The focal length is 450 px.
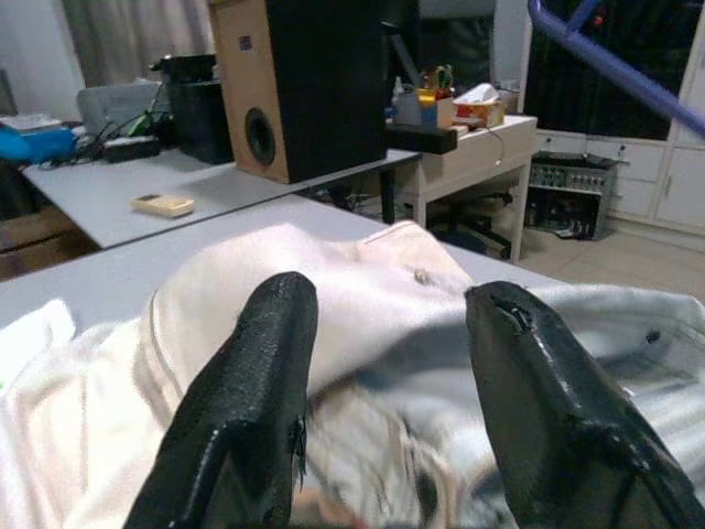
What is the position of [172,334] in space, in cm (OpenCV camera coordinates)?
(-13.3, 4.9, 31.4)

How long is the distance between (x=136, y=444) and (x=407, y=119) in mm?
1054

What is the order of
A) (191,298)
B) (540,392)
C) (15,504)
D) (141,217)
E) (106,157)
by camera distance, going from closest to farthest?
(540,392)
(15,504)
(191,298)
(141,217)
(106,157)

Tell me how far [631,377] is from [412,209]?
986mm

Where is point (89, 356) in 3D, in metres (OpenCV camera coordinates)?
(-0.217, 0.073, 0.355)

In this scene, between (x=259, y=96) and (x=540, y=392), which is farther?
(x=259, y=96)

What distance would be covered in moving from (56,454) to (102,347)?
11.9 cm

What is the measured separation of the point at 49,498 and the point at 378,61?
927mm

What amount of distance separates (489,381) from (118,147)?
1377mm

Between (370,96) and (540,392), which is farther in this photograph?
(370,96)

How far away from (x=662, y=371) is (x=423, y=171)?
89.4cm

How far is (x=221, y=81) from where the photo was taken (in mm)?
972

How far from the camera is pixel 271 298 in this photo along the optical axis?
84 mm

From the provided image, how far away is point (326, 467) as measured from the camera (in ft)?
0.769

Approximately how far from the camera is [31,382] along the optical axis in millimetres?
322

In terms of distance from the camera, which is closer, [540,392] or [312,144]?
[540,392]

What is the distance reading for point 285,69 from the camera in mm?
824

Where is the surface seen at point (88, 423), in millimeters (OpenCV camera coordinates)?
(-173, 101, 281)

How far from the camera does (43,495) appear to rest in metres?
0.231

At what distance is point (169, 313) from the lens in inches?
12.64

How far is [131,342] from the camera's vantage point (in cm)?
36.4

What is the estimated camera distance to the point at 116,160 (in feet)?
4.026

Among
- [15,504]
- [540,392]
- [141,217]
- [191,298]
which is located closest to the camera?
[540,392]
